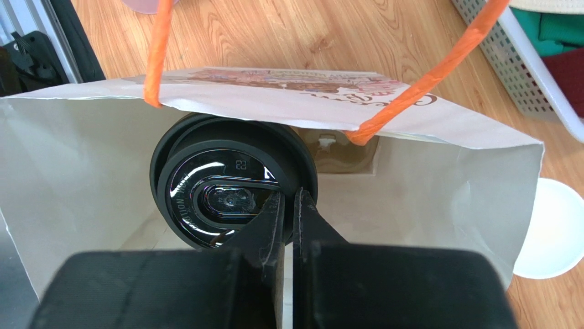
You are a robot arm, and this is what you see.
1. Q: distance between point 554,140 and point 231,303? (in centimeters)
49 centimeters
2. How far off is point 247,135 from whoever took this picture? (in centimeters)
14 centimeters
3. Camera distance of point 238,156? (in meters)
0.14 meters
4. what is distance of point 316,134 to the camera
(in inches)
15 inches
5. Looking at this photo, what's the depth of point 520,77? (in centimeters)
32 centimeters
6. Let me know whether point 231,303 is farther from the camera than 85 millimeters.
no
